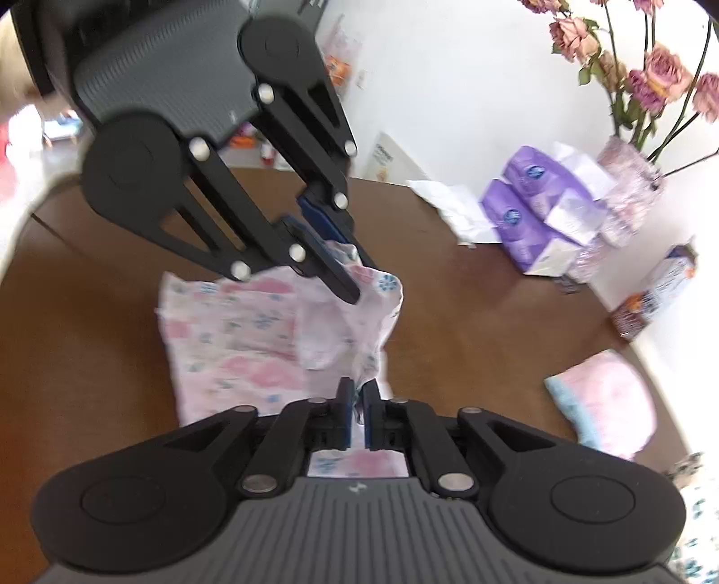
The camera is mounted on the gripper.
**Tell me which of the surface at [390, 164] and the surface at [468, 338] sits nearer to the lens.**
the surface at [468, 338]

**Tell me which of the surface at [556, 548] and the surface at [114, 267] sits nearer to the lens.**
the surface at [556, 548]

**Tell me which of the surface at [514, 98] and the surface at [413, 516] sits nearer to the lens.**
the surface at [413, 516]

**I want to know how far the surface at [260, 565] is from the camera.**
approximately 4 cm

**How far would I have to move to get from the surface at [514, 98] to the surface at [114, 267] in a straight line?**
approximately 85 cm

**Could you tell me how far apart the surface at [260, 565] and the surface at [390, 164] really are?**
approximately 122 cm

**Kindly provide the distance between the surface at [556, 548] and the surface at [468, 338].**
approximately 26 cm

